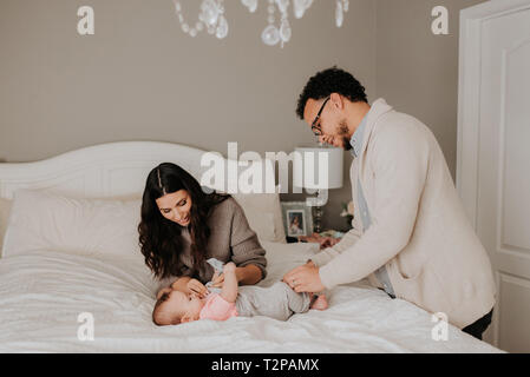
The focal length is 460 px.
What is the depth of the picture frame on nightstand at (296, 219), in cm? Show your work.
Opposite edges: (296, 201), (296, 237)
Actual size ≈ 24.7 cm
Size in pixels = 237 − 201 = 36 px
Distance = focal length × actual size ÷ size in pixels = 460 × 24.7 ÷ 36 = 315.6 cm
